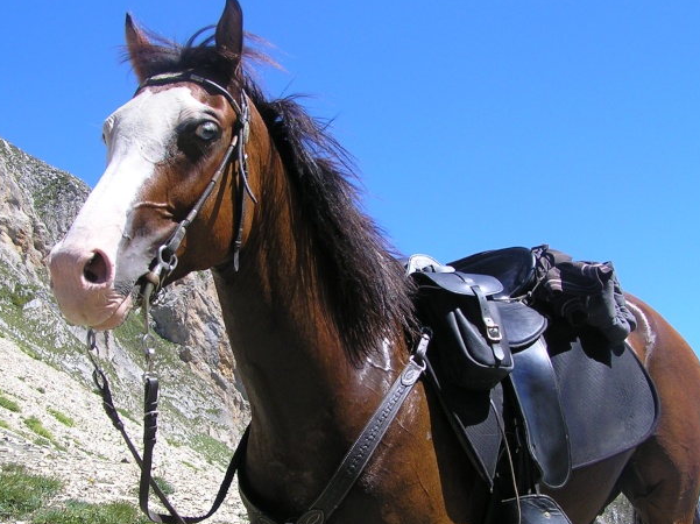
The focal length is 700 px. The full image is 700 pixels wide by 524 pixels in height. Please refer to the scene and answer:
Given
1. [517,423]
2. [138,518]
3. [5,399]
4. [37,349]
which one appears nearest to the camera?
[517,423]

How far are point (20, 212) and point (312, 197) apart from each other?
4913 cm

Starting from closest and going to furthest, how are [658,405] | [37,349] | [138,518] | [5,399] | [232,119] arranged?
1. [232,119]
2. [658,405]
3. [138,518]
4. [5,399]
5. [37,349]

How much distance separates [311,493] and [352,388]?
1.37 feet

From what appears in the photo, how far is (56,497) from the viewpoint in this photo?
7.63m

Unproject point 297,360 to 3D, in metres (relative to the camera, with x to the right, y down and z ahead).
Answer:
(-0.20, 0.37, 2.61)

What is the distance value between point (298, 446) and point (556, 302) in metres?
1.70

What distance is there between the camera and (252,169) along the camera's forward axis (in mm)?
2569

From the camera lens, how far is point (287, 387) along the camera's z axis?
2.60m

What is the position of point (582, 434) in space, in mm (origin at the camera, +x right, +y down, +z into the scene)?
(1107, 824, 3340)

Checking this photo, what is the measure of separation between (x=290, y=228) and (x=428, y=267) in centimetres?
110

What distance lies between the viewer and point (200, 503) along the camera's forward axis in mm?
9481

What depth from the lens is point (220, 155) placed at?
2.40m

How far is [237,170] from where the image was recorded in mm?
2458

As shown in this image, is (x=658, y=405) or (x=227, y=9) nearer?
(x=227, y=9)

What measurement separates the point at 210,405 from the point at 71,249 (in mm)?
49459

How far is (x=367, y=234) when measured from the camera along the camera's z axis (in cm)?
291

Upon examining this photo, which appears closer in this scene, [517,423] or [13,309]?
[517,423]

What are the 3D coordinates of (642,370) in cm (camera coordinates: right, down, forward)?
(158, 59, 382)

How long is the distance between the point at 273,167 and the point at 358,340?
755mm

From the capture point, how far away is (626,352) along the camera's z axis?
385cm

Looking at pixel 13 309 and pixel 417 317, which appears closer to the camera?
pixel 417 317

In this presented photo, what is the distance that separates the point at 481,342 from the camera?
288 centimetres
